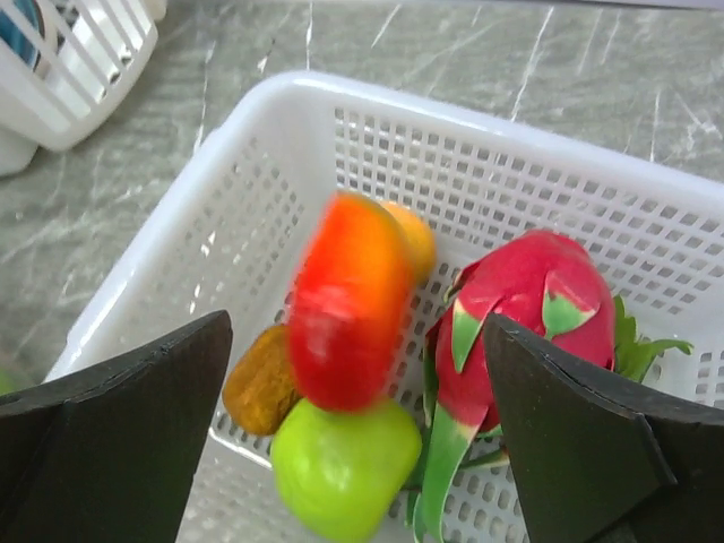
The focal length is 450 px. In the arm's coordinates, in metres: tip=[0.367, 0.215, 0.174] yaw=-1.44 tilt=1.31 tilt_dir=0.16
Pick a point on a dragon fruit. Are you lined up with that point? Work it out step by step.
Dragon fruit: at (520, 294)
Going straight down, the gripper lands at: (367, 351)
Gap right in the picture ≈ 0.072 m
Gap up in the picture ≈ 0.035 m
Picture right, in the arm's axes = (cos(yaw), sin(yaw)) = (cos(-1.44), sin(-1.44)) = (0.130, -0.991)
Picture up, in the arm's axes = (-sin(yaw), cos(yaw)) = (0.991, 0.130)
Move = gap right × picture right + gap up × picture up = 0.072 × (0.130, -0.991) + 0.035 × (0.991, 0.130) = (0.044, -0.067) m
New position = tip + move = (0.367, 0.215) + (0.044, -0.067) = (0.411, 0.148) m
Length of the move = √(0.044² + (-0.067)²) = 0.080 m
Lined up (within 0.02 m)? 0.080 ≥ 0.02, so no
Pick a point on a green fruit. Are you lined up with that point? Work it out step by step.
Green fruit: at (339, 464)
Going straight down, the gripper lands at: (367, 351)
Gap right in the picture ≈ -0.018 m
Gap up in the picture ≈ -0.042 m
Picture right, in the arm's axes = (cos(yaw), sin(yaw)) = (cos(-1.44), sin(-1.44)) = (0.130, -0.991)
Picture up, in the arm's axes = (-sin(yaw), cos(yaw)) = (0.991, 0.130)
Move = gap right × picture right + gap up × picture up = -0.018 × (0.130, -0.991) + (-0.042) × (0.991, 0.130) = (-0.044, 0.012) m
New position = tip + move = (0.367, 0.215) + (-0.044, 0.012) = (0.323, 0.227) m
Length of the move = √((-0.044)² + 0.012²) = 0.046 m
Lined up (within 0.02 m)? 0.046 ≥ 0.02, so no
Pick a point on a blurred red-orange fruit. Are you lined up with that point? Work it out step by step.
Blurred red-orange fruit: at (348, 299)
Going straight down, the gripper lands at: (367, 351)
Gap right in the picture ≈ -0.006 m
Gap up in the picture ≈ 0.020 m
Picture right, in the arm's axes = (cos(yaw), sin(yaw)) = (cos(-1.44), sin(-1.44)) = (0.130, -0.991)
Picture up, in the arm's axes = (-sin(yaw), cos(yaw)) = (0.991, 0.130)
Move = gap right × picture right + gap up × picture up = -0.006 × (0.130, -0.991) + 0.020 × (0.991, 0.130) = (0.019, 0.009) m
New position = tip + move = (0.367, 0.215) + (0.019, 0.009) = (0.386, 0.224) m
Length of the move = √(0.019² + 0.009²) = 0.021 m
Lined up (within 0.02 m)? 0.021 ≥ 0.02, so no
